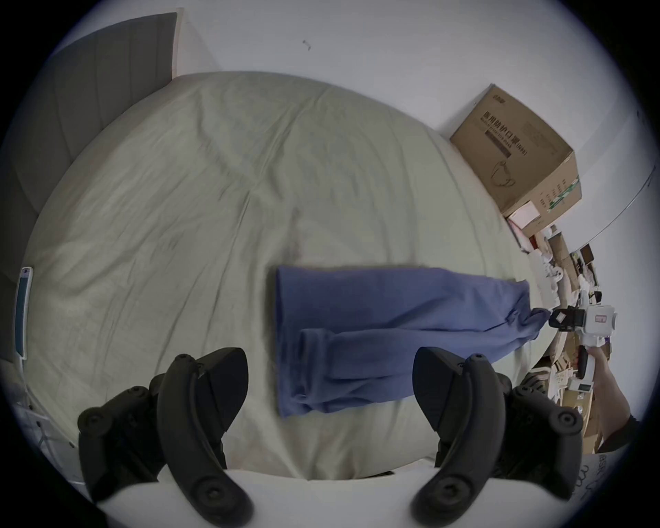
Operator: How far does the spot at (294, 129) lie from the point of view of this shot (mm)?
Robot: It's 332 millimeters away.
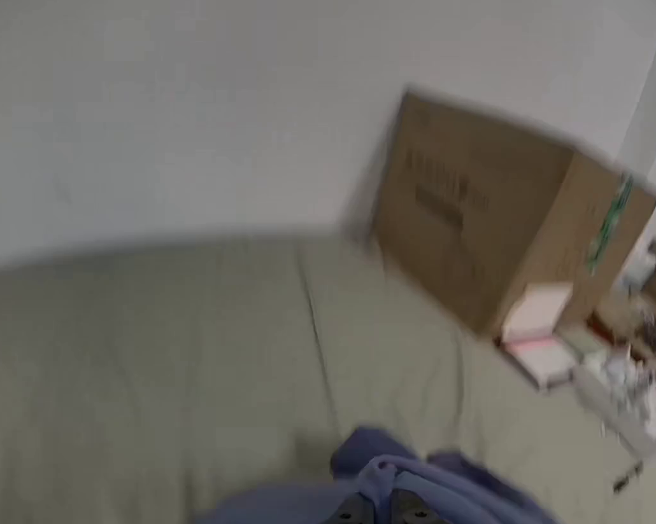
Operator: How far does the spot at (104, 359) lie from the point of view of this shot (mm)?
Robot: It's 549 millimeters away.
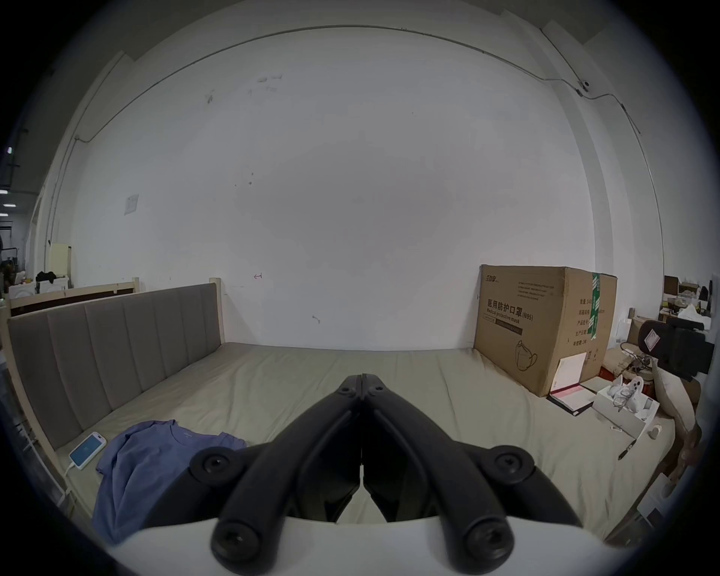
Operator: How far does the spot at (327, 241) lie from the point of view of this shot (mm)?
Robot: It's 1088 millimeters away.
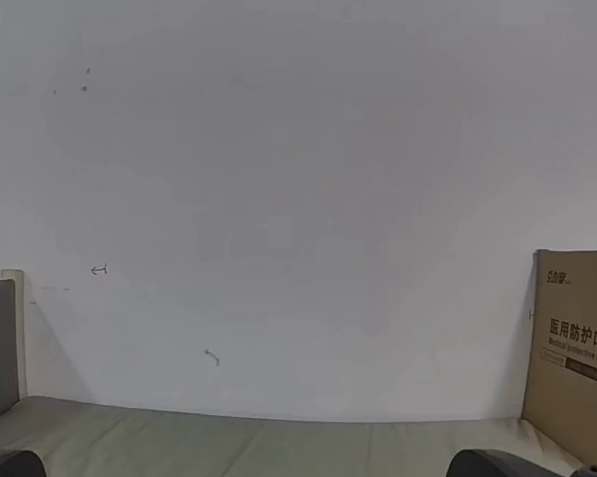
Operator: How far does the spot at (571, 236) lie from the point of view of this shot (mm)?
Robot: It's 1178 millimeters away.
